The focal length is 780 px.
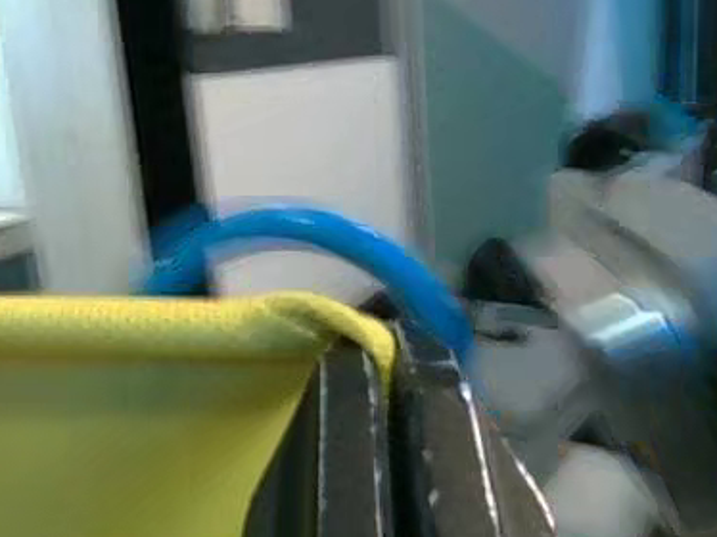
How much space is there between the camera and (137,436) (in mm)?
107

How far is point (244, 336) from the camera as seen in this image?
98mm

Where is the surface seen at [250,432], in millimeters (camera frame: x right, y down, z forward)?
(-14, 21, 103)

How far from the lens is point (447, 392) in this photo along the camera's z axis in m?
0.09

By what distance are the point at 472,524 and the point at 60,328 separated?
61 millimetres

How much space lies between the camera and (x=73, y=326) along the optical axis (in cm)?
10.2

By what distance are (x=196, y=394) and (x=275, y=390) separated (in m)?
0.01

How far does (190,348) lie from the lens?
0.10 metres

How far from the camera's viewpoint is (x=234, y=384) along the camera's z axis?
10.2cm

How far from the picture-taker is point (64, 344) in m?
0.10

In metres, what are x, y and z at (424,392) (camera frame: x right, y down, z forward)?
(0.007, 0.013, 0.086)

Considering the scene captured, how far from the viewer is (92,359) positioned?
0.10 metres

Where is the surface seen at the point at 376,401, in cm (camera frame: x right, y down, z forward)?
(0.2, 1.4, 8.4)

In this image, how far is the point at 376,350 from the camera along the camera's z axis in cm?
9.3
